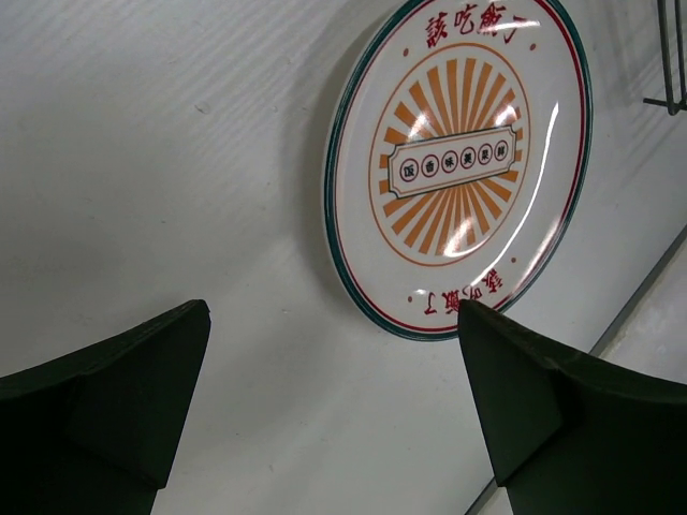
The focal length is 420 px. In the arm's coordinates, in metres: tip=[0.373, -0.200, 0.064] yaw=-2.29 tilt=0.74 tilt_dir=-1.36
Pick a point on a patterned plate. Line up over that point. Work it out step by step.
Patterned plate: pixel (461, 171)
Going straight down, the gripper lands at: (283, 271)
Error right in the image ≈ 0.098 m
Error up in the image ≈ 0.039 m
Image right, in the arm's axes = (cos(yaw), sin(yaw)) = (cos(-2.29), sin(-2.29)) = (-0.659, -0.752)
Image up, in the arm's axes = (-sin(yaw), cos(yaw)) = (0.752, -0.659)
Move = error right × image right + error up × image up = 0.098 × (-0.659, -0.752) + 0.039 × (0.752, -0.659) = (-0.035, -0.099) m
Target = tip + move = (0.373, -0.200) + (-0.035, -0.099) = (0.338, -0.299) m
Distance to move = √((-0.035)² + (-0.099)²) = 0.105 m
Lined up before moving (within 0.02 m)? 0.105 ≥ 0.02, so no
